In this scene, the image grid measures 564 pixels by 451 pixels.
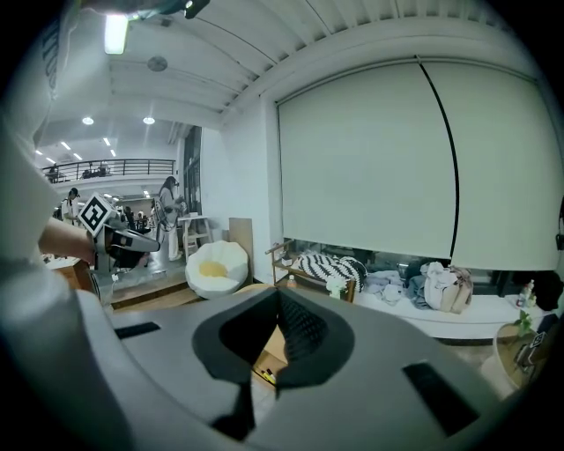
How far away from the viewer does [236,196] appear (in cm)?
197.8

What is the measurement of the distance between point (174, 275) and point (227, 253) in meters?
0.938

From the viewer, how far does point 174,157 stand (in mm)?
4526

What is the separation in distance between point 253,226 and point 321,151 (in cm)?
123.5

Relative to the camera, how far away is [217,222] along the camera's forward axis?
2.550m

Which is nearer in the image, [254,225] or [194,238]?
[254,225]

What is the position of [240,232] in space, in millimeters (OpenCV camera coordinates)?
(-602, 157, 1987)

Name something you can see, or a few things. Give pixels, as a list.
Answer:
- drawer (263, 371)

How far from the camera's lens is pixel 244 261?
69.66 inches

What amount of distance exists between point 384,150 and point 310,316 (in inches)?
54.23

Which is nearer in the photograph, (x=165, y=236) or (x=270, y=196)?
(x=270, y=196)

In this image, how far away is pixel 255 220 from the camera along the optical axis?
1739mm

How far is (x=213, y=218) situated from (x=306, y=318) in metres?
2.936

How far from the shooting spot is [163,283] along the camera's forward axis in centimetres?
140.6

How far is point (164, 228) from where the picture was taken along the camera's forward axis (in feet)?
6.714

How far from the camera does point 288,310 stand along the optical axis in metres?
0.087

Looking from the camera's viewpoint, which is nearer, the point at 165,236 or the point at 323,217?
the point at 323,217

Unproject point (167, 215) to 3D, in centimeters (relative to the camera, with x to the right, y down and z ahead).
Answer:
(-205.7, -11.9, 203.1)
